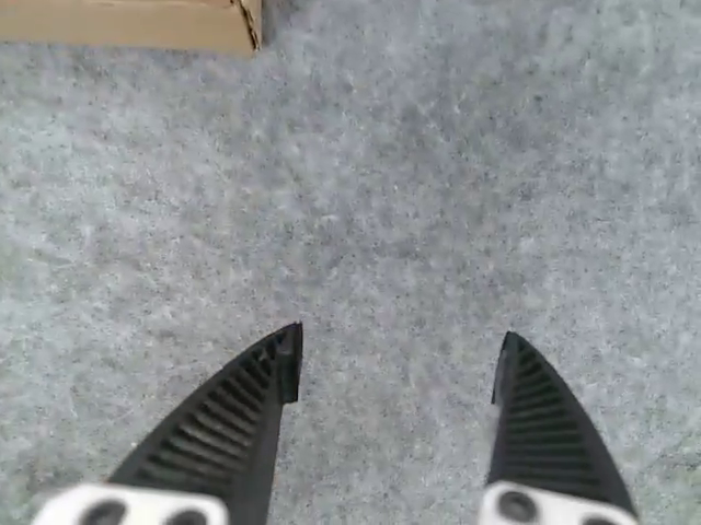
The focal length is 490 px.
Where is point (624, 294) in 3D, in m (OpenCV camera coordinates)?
(0.118, 0.014, 0.220)

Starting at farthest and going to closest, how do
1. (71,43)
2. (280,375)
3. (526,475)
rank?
1. (71,43)
2. (280,375)
3. (526,475)

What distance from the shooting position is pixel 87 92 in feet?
0.617

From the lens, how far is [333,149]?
0.197 metres

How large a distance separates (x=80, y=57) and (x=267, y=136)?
7.5cm

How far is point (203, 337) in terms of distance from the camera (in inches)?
8.08

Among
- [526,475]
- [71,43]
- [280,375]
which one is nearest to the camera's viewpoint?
[526,475]

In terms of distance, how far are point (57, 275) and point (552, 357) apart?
211 millimetres

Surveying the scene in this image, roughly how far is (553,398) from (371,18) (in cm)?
15.5

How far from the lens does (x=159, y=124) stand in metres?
0.191

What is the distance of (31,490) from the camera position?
0.209m

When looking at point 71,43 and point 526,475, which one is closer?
point 526,475

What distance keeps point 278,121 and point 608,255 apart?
0.151 meters

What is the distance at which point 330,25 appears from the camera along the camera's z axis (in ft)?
0.624

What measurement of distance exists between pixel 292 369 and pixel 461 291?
0.112 metres

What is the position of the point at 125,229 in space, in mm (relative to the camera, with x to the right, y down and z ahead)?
(-93, -14, 196)

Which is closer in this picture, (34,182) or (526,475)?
(526,475)

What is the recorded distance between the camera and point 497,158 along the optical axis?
204 millimetres

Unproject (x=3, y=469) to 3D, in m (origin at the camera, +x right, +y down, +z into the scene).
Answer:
(-0.150, 0.087, 0.206)

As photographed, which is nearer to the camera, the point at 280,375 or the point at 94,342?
the point at 280,375

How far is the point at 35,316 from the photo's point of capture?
0.652 ft

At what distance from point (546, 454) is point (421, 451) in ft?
0.478

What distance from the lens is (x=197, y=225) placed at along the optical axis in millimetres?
198
